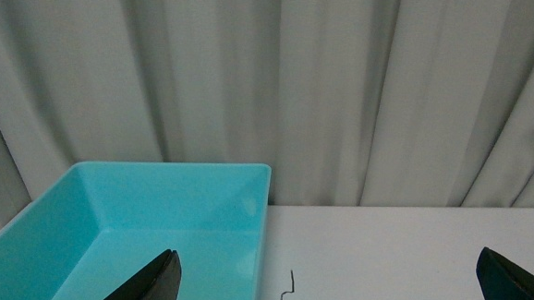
how far to the thin black squiggle at (293, 283) from gripper tips in each direction
a) 0.004 metres to the left, 0.252 metres down, 0.229 metres forward
b) 0.004 metres to the left, 0.252 metres up, 0.229 metres forward
=> a)
